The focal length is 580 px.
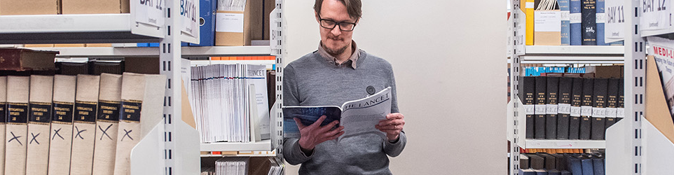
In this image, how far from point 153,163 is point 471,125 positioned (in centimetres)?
218

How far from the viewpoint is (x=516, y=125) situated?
6.92 feet

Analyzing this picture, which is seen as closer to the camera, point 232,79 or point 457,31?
point 232,79

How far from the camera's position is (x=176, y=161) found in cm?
114

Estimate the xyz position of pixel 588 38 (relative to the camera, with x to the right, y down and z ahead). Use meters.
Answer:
(0.93, -0.18, 2.08)

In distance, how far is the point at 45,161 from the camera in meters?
1.11

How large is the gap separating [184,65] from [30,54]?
0.29 meters

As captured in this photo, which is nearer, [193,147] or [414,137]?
[193,147]

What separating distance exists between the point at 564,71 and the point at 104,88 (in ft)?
7.74

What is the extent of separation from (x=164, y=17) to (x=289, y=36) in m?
1.93

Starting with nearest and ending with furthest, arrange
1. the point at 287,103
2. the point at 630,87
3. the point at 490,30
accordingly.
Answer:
the point at 630,87
the point at 287,103
the point at 490,30

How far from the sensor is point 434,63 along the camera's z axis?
302 centimetres

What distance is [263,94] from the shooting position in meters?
2.18

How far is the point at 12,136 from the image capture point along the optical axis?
43.6 inches

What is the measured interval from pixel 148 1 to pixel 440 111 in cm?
214

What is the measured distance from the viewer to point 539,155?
91.5 inches

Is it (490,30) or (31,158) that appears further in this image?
(490,30)

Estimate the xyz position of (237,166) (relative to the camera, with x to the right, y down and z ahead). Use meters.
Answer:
(-0.37, 0.30, 2.24)

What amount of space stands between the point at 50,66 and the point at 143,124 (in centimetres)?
22

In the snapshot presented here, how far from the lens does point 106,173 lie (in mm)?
1089

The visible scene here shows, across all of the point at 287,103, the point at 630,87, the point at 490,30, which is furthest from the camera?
the point at 490,30

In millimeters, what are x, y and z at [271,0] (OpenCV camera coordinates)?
(-237, -325, 2260)

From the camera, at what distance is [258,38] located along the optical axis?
228cm
